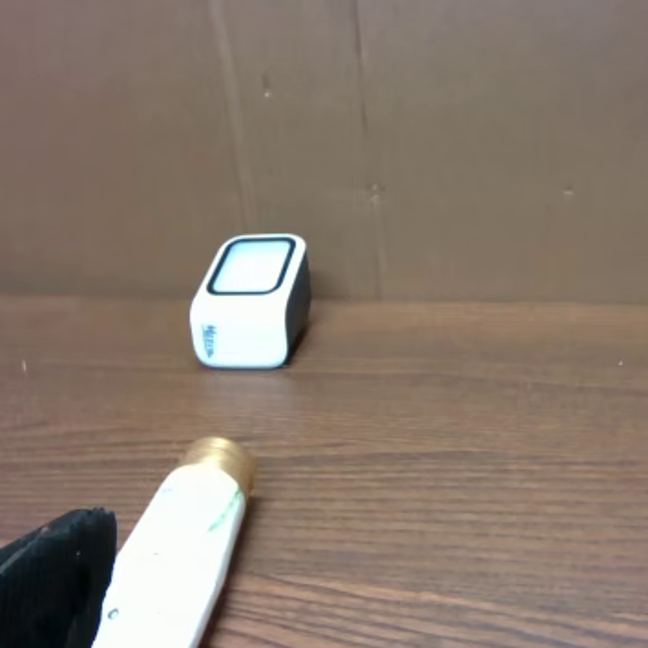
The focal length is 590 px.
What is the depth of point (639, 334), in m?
0.548
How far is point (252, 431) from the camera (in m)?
0.452
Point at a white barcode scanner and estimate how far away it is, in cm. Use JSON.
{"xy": [250, 302], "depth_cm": 52.3}
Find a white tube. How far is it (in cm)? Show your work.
Location: (177, 548)
Opposite edges: (128, 538), (227, 568)
Apparent size = sqrt((227 - 128)^2 + (568 - 538)^2) = 103 px
Real size: about 5.6 cm
Distance = focal length * real size / apparent size = 590 * 5.6 / 103 = 32.1 cm
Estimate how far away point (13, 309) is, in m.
0.722
